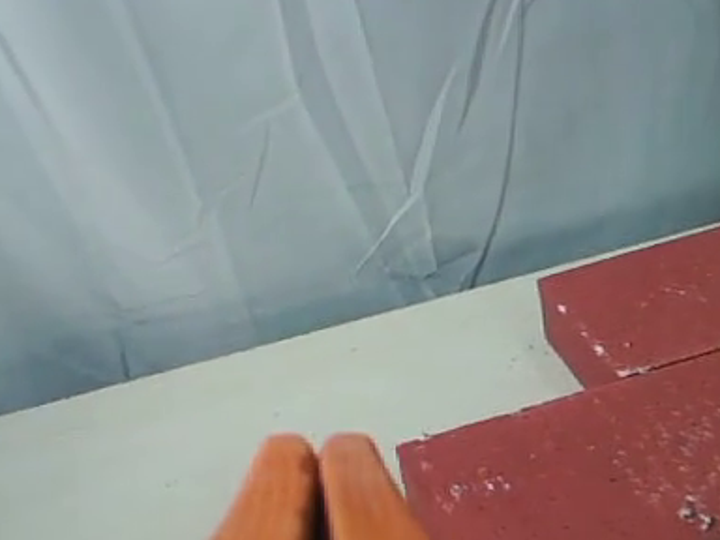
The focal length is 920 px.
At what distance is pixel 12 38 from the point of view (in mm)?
598

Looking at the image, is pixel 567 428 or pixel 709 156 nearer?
pixel 567 428

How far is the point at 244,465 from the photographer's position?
0.592 meters

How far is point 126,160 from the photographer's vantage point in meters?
0.657

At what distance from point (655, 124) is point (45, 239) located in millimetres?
474

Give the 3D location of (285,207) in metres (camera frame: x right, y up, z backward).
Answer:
(-0.057, 0.048, -0.704)

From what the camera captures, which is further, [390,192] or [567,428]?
[390,192]

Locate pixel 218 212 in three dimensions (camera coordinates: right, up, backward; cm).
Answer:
(-10.7, 4.3, -69.3)

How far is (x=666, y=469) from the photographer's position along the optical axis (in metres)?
0.457

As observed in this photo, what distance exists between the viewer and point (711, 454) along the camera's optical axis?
1.511 ft

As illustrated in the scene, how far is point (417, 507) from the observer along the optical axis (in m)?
0.472

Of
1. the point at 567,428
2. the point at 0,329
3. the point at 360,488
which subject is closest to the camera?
the point at 360,488

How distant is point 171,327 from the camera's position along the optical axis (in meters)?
0.735

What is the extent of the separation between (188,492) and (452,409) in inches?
6.97

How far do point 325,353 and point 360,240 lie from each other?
10.1 centimetres

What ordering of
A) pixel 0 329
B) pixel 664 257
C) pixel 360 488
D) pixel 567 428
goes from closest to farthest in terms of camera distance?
pixel 360 488 < pixel 567 428 < pixel 664 257 < pixel 0 329

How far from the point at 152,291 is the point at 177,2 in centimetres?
22.7

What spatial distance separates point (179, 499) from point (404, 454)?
6.39 inches

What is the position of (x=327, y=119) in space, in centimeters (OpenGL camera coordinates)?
(-2.4, 11.1, -67.4)

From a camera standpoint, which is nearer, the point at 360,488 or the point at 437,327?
the point at 360,488

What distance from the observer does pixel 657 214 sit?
773 millimetres

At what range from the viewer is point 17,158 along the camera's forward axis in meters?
0.642

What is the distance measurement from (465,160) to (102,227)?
0.282 meters
